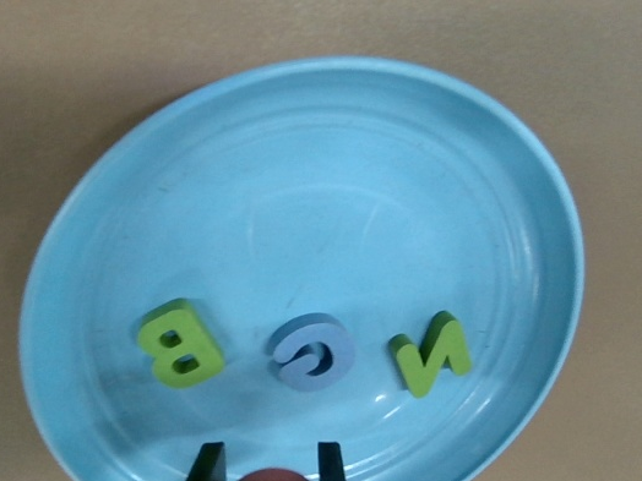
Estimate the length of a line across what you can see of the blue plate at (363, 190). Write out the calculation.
Physical span ≈ 18.4 cm
Opposite edges: (27, 287), (582, 285)
Apparent span = √((582 - 27)² + (287 - 285)²) = 555 px
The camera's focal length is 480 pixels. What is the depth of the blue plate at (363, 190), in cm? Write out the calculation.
Distance from the camera = focal length × physical span / apparent span = 480 × 18.4 / 555 = 15.9 cm
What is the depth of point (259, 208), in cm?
15.8
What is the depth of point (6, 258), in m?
0.154
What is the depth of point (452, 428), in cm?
21.5
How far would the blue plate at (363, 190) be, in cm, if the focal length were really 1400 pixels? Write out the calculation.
Distance from the camera = focal length × physical span / apparent span = 1400 × 18.4 / 555 = 46.4 cm
